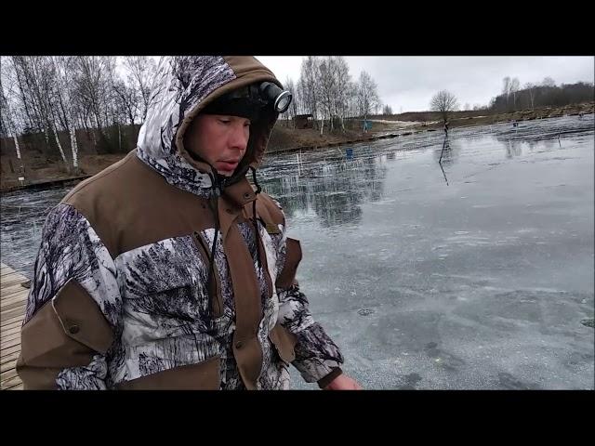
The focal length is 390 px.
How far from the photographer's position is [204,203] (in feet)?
4.21

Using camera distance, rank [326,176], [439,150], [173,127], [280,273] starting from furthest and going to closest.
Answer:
[439,150] > [326,176] > [280,273] > [173,127]

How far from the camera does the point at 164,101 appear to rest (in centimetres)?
125

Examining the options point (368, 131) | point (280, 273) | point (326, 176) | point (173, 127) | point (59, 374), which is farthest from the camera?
point (368, 131)

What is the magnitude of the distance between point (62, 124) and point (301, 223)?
3159 cm

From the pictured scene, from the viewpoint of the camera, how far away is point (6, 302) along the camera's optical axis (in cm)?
502

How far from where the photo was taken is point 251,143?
1632 mm

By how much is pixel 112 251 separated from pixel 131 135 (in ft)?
127

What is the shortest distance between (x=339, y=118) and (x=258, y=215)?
56.3 meters

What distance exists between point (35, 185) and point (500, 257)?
28.7 m

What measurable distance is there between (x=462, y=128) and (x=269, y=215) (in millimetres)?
48590

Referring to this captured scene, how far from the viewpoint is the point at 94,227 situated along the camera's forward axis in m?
1.07

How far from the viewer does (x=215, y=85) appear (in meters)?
1.20

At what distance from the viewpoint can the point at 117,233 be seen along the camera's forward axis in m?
1.10

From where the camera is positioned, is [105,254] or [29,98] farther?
[29,98]

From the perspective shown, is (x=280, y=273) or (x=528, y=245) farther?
(x=528, y=245)

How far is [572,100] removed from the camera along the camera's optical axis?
140 cm

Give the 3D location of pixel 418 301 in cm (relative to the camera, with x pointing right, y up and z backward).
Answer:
(136, -88, -435)

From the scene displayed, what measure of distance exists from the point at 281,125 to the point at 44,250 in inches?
2143

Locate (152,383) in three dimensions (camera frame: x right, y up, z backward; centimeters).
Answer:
(-42, -47, -114)

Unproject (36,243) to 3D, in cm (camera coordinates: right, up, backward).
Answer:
(-625, -50, -933)

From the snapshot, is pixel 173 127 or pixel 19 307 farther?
pixel 19 307

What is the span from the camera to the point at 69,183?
81.4ft
